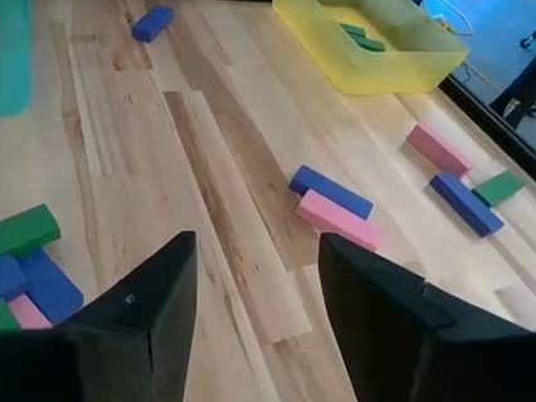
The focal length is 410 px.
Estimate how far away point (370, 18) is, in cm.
68.2
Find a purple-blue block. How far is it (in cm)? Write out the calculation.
Location: (454, 191)
Opposite edges: (436, 175), (493, 231)
Apparent size = √((493 − 436)² + (231 − 175)²) = 80 px
Physical size ≈ 7.5 cm
Distance from the camera = focal length × physical size ÷ apparent size = 410 × 7.5 ÷ 80 = 38.4 cm
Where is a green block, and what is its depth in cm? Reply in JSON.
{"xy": [24, 232], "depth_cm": 25.9}
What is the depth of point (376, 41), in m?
0.601
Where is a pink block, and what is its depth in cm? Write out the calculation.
Location: (317, 210)
Opposite edges: (300, 201), (377, 244)
Apparent size = √((377 − 300)² + (244 − 201)²) = 88 px
Physical size ≈ 7.4 cm
Distance from the camera = focal length × physical size ÷ apparent size = 410 × 7.4 ÷ 88 = 34.5 cm
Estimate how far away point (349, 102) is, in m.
0.506
